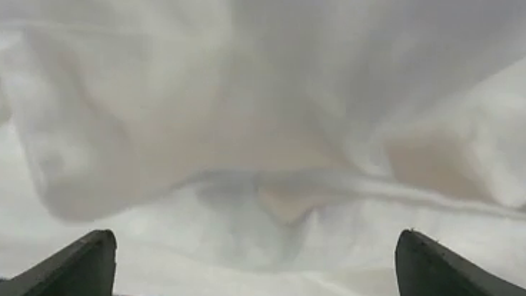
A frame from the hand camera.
Only counting the approach direction, the white fabric @ <252, 47> is forward of the fingertip plane by 76 mm.
